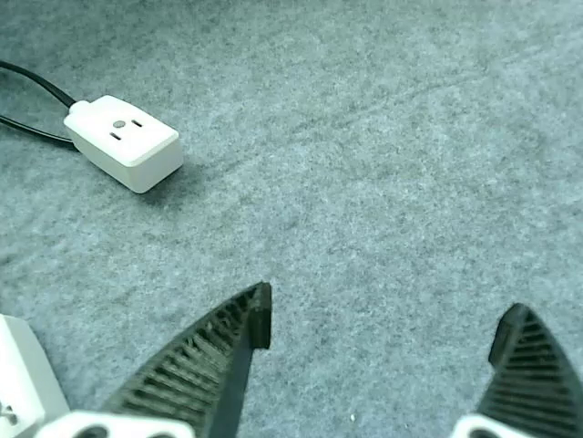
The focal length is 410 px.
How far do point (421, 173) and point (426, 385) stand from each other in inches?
3.71

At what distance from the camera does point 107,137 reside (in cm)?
18.1

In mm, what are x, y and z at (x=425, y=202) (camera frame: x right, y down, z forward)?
(57, -8, 190)

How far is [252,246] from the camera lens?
0.182m

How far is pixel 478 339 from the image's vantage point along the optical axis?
6.40 inches

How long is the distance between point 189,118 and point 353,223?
0.103 meters

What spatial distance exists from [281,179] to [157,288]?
7.4cm

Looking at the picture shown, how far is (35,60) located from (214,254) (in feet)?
0.556

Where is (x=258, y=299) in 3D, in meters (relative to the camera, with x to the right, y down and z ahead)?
(-0.012, 0.022, 0.112)

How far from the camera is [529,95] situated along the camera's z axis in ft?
0.709

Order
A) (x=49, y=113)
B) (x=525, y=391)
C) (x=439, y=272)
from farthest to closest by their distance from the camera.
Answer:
(x=49, y=113) > (x=439, y=272) > (x=525, y=391)

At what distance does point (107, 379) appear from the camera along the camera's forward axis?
0.525 feet

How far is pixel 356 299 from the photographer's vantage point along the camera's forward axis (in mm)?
170

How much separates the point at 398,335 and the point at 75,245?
0.479 ft

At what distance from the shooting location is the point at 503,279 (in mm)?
173

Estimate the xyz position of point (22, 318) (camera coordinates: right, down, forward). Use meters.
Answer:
(-0.116, 0.041, 0.171)

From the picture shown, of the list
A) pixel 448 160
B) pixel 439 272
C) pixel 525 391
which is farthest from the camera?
pixel 448 160

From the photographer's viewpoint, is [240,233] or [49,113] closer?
[240,233]

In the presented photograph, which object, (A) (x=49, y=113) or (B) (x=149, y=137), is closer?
(B) (x=149, y=137)

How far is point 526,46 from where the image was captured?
23.2cm

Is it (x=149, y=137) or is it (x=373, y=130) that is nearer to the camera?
(x=149, y=137)

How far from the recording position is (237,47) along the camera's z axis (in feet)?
0.783

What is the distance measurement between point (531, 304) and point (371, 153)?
0.096m
